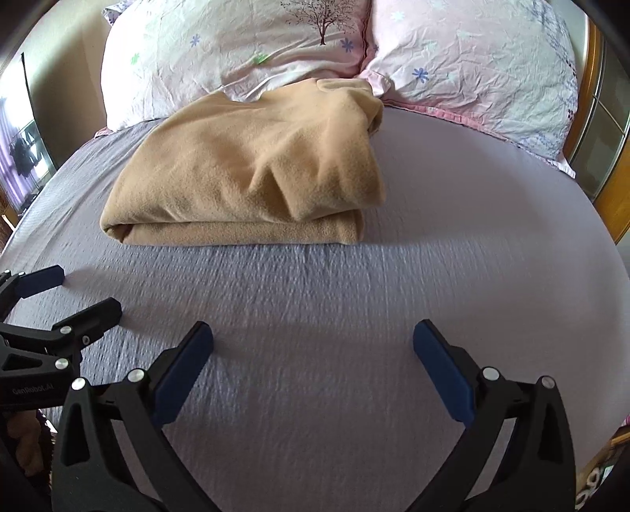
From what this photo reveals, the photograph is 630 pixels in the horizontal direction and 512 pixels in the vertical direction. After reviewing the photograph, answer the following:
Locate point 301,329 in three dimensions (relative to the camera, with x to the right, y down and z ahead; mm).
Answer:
(-7, 38, 127)

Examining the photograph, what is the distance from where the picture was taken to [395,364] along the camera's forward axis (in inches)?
4.49

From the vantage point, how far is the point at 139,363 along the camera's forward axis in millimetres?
107

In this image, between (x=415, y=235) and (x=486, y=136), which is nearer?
(x=415, y=235)

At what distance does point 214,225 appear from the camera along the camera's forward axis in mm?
153

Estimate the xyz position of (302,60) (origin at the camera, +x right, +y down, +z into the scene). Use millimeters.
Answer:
(-18, -296, 274)

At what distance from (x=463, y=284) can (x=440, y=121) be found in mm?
317

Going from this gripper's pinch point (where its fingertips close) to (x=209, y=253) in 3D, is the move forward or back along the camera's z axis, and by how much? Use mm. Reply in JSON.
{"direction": "forward", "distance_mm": 27}

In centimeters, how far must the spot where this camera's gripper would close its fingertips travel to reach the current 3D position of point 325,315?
0.7

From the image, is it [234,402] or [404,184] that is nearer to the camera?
[234,402]

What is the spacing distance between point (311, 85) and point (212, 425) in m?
0.312

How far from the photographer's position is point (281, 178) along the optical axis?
11.0 cm

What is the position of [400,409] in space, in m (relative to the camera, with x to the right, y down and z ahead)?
(0.043, 0.076, 0.099)

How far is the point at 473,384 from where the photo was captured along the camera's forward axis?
0.061 m

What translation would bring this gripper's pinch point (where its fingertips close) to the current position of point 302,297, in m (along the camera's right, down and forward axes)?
(-0.008, -0.014, 0.009)

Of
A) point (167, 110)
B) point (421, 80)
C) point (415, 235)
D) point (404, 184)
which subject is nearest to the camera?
point (415, 235)

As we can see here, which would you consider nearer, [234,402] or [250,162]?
[234,402]

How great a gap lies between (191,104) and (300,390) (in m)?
0.265

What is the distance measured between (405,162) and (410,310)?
16.5 centimetres

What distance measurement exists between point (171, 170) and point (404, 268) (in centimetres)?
16.1

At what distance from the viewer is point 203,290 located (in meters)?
0.139

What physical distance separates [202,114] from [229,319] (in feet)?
0.615

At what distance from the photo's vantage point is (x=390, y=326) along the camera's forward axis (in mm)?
127

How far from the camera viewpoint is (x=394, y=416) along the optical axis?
0.097 m

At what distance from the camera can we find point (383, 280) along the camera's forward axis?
0.474 ft

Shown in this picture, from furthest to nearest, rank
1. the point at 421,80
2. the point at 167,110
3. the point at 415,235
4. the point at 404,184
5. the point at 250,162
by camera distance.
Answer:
the point at 167,110
the point at 421,80
the point at 404,184
the point at 415,235
the point at 250,162

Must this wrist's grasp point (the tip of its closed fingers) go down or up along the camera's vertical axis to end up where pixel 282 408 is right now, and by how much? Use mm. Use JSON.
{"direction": "down", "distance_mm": 36}
